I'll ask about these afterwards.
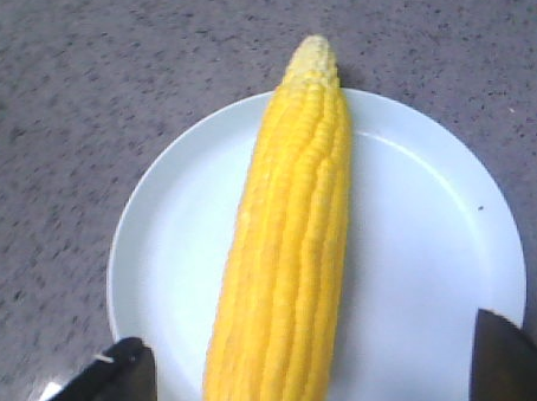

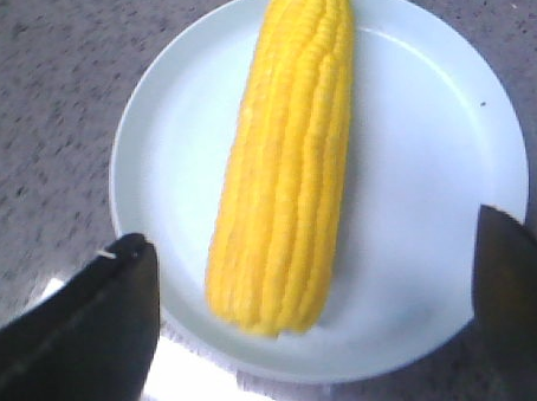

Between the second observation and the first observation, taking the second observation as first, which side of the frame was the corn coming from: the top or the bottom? The top.
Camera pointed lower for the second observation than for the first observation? Yes.
